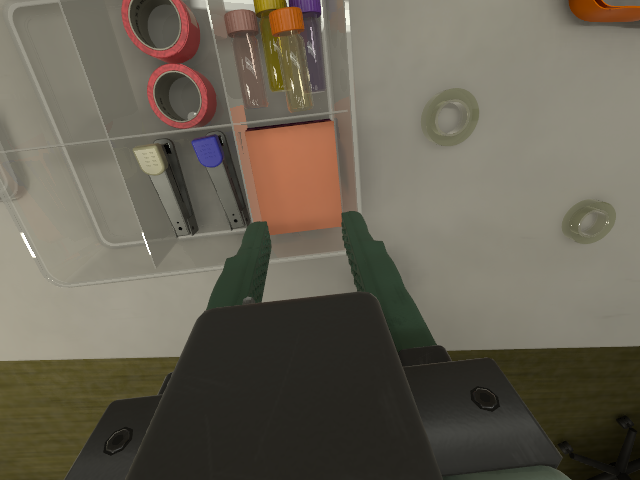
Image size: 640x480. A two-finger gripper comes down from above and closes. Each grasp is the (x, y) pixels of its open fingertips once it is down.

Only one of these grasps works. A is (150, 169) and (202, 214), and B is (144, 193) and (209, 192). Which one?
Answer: B

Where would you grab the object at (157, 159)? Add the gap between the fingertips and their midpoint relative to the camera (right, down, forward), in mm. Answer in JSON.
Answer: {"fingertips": [[142, 190], [205, 172]], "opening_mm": 58, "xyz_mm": [-126, -50, 254]}

